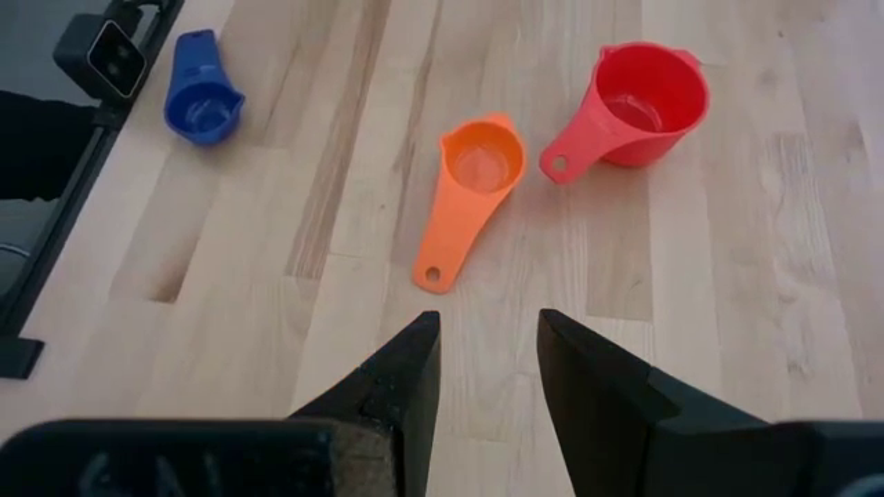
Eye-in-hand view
**Question:** If the orange cup @ column 484, row 149 and the red cup @ column 642, row 109 swapped places, would the orange cup @ column 484, row 149 end up farther right in the picture?
**Answer:** yes

**Question:** If you push the red cup @ column 642, row 109 toward the centre of the photo, on which side of it are you, left or right?
**Answer:** right

